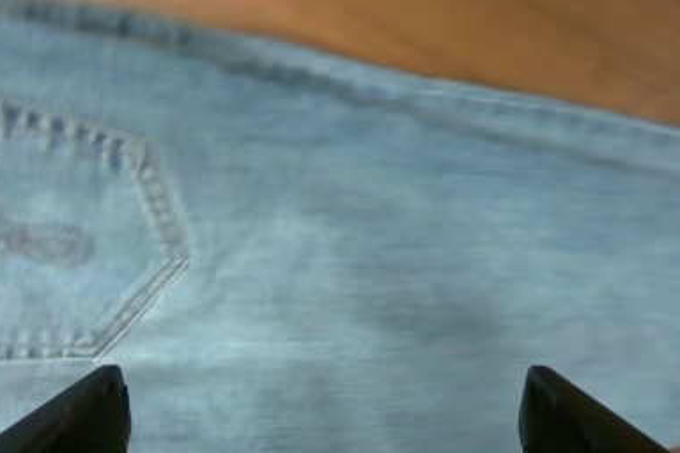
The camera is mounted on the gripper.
* **lateral move to align with the stitched back pocket:** left: 15.8 centimeters
* **the stitched back pocket camera depth:** 27.6 centimeters
